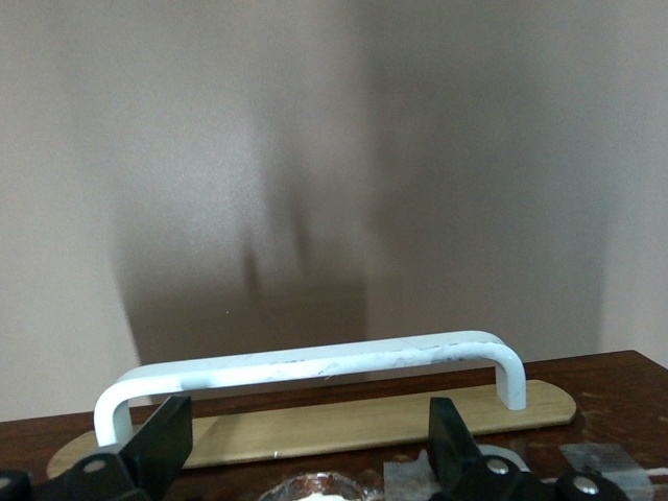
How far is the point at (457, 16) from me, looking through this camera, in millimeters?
approximately 255 mm
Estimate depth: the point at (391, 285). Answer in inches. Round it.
approximately 12 in
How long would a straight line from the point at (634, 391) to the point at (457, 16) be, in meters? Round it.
approximately 0.23 m
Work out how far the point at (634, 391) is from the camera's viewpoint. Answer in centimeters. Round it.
approximately 16 cm
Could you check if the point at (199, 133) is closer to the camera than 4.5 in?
no
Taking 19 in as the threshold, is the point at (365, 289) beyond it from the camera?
no
